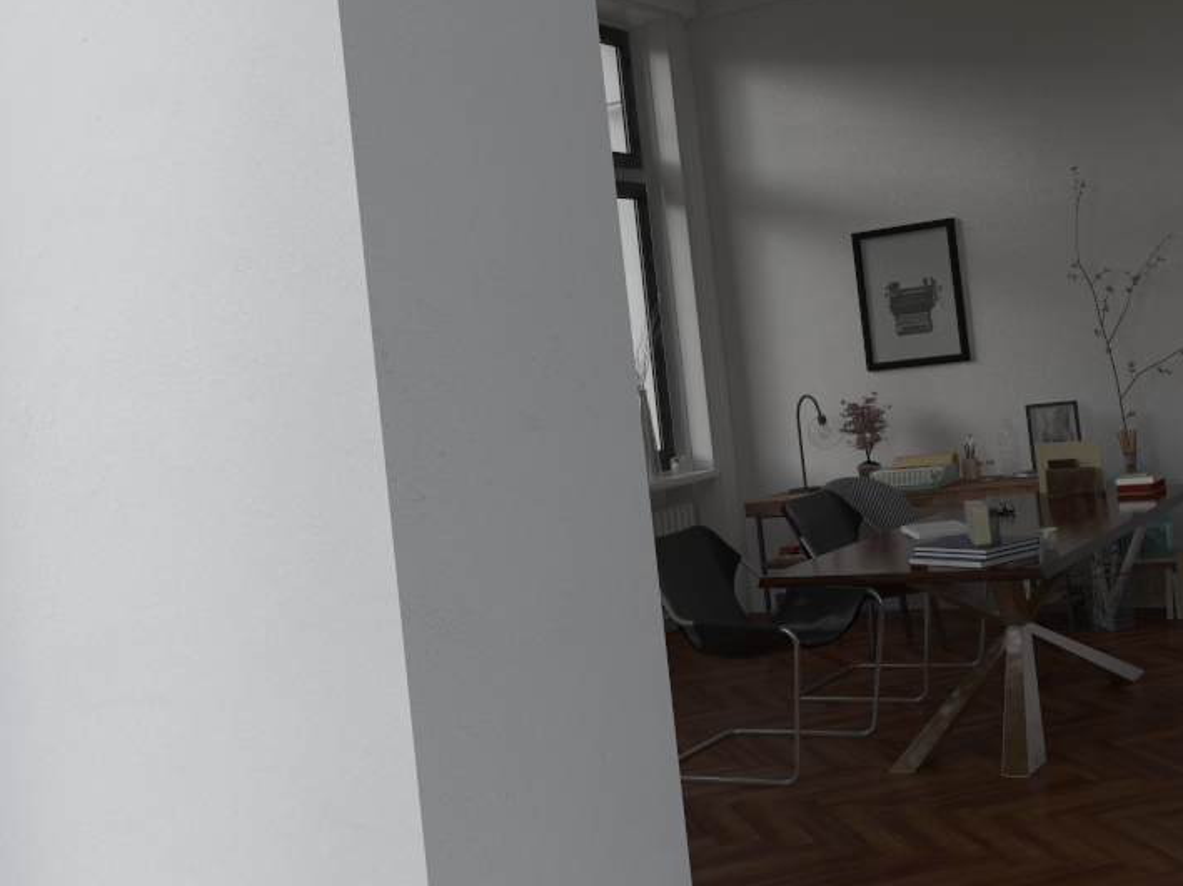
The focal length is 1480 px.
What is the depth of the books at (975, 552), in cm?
493.2
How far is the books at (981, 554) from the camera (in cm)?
493.0
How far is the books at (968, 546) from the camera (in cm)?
493.3
